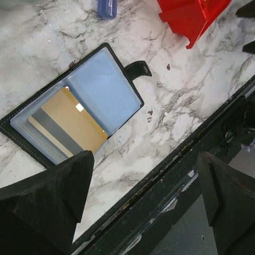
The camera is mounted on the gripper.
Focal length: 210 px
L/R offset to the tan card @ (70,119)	Left: 9.0 centimetres
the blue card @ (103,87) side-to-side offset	Left: 5.8 centimetres
